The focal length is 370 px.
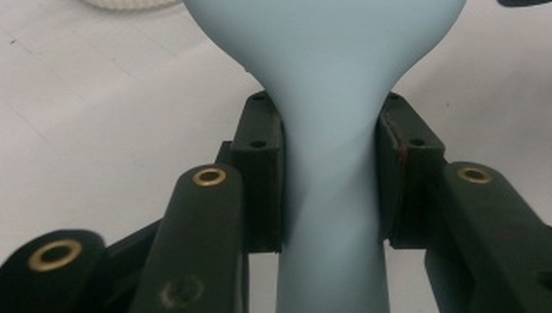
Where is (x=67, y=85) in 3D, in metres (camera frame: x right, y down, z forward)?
(-0.123, -0.043, 0.230)

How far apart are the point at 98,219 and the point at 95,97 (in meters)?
0.081

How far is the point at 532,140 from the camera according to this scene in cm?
21.1

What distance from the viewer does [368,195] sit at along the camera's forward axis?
92 millimetres

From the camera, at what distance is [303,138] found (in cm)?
9.2

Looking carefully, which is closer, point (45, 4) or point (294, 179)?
point (294, 179)

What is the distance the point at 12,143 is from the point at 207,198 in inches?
7.18

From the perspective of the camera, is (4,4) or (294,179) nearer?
(294,179)

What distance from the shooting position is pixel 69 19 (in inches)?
10.47

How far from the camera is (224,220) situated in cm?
6.6

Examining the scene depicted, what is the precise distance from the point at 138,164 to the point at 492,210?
17.4cm

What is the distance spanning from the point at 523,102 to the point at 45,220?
278 mm

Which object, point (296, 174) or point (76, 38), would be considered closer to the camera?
point (296, 174)

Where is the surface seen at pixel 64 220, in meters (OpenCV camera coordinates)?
(-0.097, 0.030, 0.180)

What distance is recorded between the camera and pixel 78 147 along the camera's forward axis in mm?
204

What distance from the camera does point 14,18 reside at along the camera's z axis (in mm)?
265

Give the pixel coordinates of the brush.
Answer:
(329, 42)

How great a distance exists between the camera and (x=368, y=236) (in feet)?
0.296
